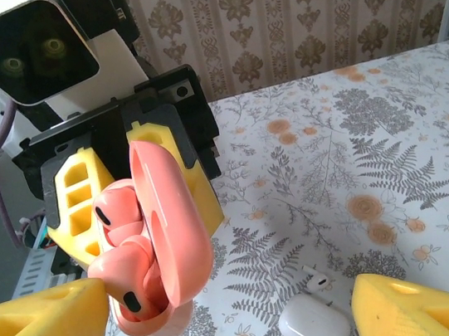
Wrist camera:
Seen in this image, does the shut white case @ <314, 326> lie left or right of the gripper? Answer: right
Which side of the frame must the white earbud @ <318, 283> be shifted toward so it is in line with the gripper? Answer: left
